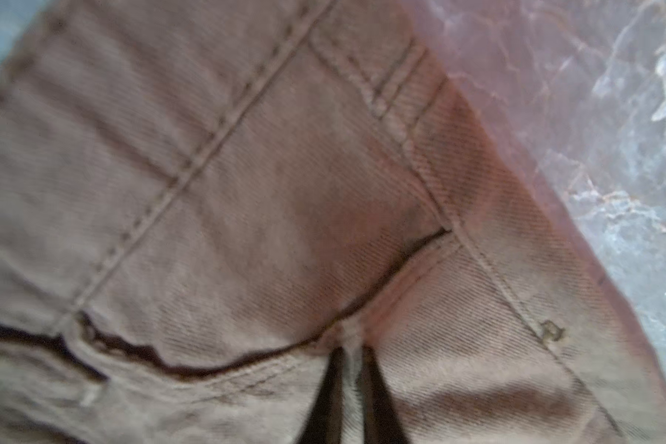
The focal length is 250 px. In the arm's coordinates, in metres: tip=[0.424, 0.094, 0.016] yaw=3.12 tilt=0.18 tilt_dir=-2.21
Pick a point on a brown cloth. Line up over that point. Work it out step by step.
Brown cloth: at (262, 199)
Spot straight below the gripper: (351, 364)
Offset right in the picture ≈ -0.024 m
Offset up in the picture ≈ 0.061 m
Picture right, in the arm's axes = (cos(yaw), sin(yaw)) = (cos(3.12), sin(3.12)) = (-1.000, 0.022)
Picture up, in the arm's axes = (-sin(yaw), cos(yaw)) = (-0.022, -1.000)
Move = offset right × picture right + offset up × picture up = -0.024 × (-1.000, 0.022) + 0.061 × (-0.022, -1.000) = (0.023, -0.062) m
Target = tip + move = (0.424, 0.094) + (0.023, -0.062) = (0.447, 0.032) m
Length of the move = √(0.023² + (-0.062)²) = 0.066 m
Lined up before moving (within 0.02 m)? 0.066 ≥ 0.02, so no
